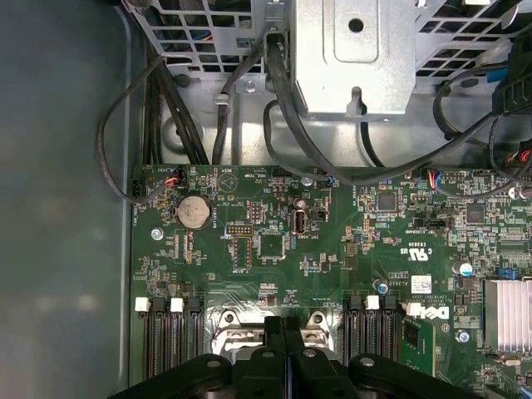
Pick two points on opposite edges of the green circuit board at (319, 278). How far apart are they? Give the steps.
Real span ~ 22.5 cm
Edge pixels: (131, 272), (483, 284)
Span in the image = sqrt((483 - 131)**2 + (284 - 272)**2) = 352 px
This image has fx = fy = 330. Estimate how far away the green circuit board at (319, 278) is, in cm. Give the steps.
Distance = focal length * real span / span in the image = 330 * 22.5 / 352 = 21.1 cm
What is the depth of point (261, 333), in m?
0.20
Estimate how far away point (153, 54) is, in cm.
20.2
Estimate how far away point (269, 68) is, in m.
0.15
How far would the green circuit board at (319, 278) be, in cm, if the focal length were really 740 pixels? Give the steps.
Distance = focal length * real span / span in the image = 740 * 22.5 / 352 = 47.3 cm
